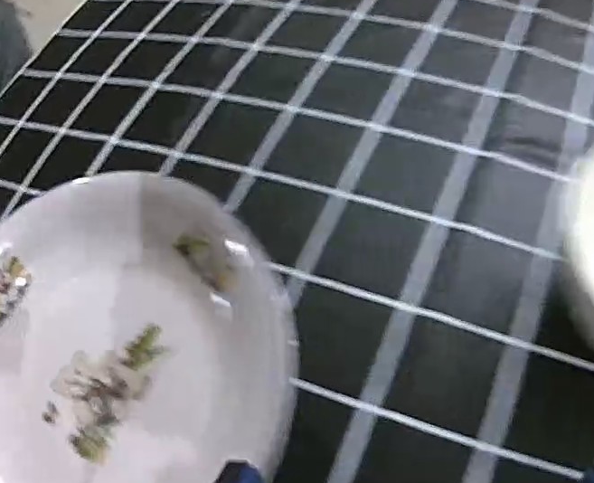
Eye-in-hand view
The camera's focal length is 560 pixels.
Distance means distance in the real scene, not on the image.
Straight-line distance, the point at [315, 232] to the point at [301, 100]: 9 cm.
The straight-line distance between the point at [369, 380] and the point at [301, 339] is 3 cm.
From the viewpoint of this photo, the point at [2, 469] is 22 cm away.
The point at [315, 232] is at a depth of 26 cm.
